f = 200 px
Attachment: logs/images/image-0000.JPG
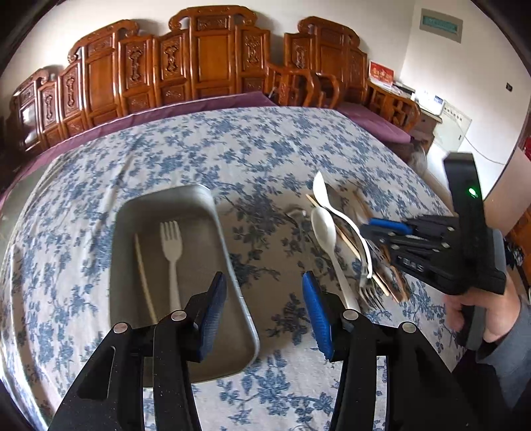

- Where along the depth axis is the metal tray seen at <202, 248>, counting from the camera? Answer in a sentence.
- Judging by eye, the metal tray seen at <202, 248> is 0.236 m from the camera.
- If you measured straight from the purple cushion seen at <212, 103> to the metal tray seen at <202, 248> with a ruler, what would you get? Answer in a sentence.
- A straight line from the purple cushion seen at <212, 103> to the metal tray seen at <202, 248> would be 0.955 m long.
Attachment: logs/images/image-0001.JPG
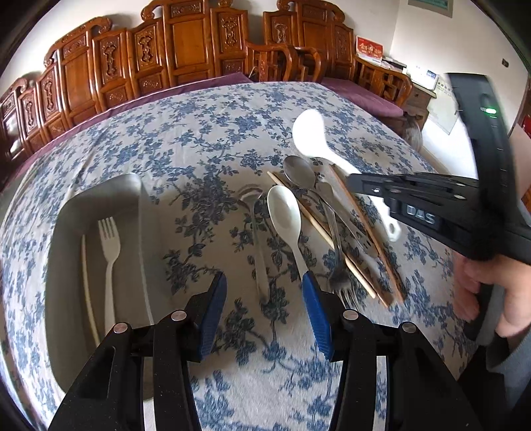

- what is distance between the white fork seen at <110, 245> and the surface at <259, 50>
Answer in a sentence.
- The surface at <259, 50> lies at a distance from the white fork seen at <110, 245> of about 1.013 m.
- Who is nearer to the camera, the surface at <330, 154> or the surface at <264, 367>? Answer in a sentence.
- Checking the surface at <330, 154> against the surface at <264, 367>, the one with less depth is the surface at <264, 367>.
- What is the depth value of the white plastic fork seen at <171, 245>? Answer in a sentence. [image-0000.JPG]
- The estimated depth of the white plastic fork seen at <171, 245> from the camera is 0.226 m.
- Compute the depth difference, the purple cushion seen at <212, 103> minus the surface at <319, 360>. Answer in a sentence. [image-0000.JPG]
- Relative to the surface at <319, 360>, the purple cushion seen at <212, 103> is further back by 0.732 m.
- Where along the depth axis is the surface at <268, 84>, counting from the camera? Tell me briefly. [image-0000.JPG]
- The depth of the surface at <268, 84> is 1.002 m.
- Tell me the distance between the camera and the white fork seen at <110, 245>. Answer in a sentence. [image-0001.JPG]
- The range from the camera to the white fork seen at <110, 245> is 0.173 m.
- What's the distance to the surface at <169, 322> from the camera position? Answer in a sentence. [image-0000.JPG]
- Looking through the camera, the surface at <169, 322> is about 0.068 m away.
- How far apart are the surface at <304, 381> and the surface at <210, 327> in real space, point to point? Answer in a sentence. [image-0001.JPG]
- The distance of the surface at <304, 381> from the surface at <210, 327> is about 0.106 m.
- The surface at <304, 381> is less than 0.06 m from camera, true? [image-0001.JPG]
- no
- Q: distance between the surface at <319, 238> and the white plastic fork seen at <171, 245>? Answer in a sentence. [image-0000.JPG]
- Going straight from the surface at <319, 238> to the white plastic fork seen at <171, 245> covers 0.185 m.
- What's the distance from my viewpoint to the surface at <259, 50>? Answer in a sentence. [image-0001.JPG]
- Looking through the camera, the surface at <259, 50> is about 0.701 m away.
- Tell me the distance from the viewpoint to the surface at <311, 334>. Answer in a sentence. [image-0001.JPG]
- Measured from the camera, the surface at <311, 334> is 0.149 m away.
